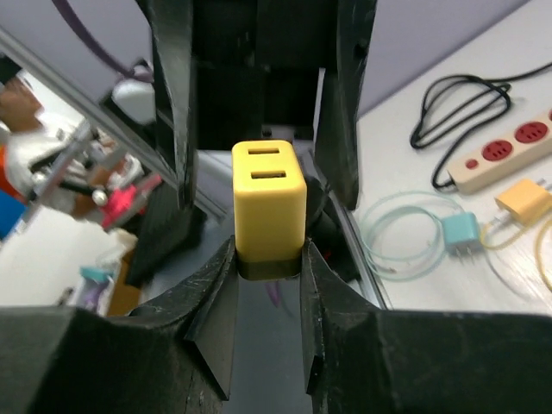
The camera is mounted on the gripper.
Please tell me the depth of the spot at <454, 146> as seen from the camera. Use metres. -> 0.55 metres from the camera.
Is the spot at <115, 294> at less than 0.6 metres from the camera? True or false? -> False.
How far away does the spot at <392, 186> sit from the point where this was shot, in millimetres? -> Depth: 589 millimetres.
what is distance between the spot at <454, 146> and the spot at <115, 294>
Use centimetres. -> It's about 111 centimetres.
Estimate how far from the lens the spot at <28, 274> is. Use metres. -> Somewhere near 1.76 metres.
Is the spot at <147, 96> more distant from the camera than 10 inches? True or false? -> True.
